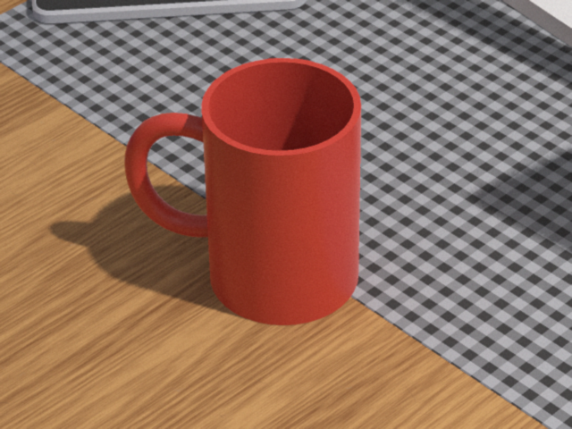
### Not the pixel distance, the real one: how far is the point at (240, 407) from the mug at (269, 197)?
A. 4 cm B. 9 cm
B

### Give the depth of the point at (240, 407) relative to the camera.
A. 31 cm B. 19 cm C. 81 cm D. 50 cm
C

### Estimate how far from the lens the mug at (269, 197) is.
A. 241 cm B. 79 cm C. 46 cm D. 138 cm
B

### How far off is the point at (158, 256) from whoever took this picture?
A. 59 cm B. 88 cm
B

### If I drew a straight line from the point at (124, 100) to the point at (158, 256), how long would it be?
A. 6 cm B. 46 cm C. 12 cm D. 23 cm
C

